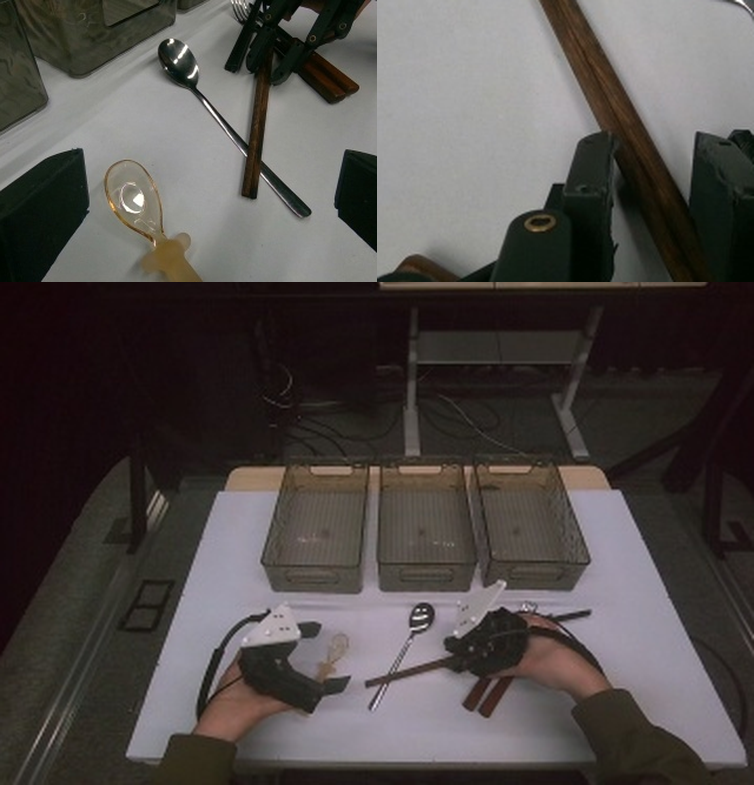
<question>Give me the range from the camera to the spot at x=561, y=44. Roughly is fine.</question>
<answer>122 mm</answer>
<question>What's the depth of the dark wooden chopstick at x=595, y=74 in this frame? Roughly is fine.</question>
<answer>114 mm</answer>
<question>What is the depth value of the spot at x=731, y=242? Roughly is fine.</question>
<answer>64 mm</answer>
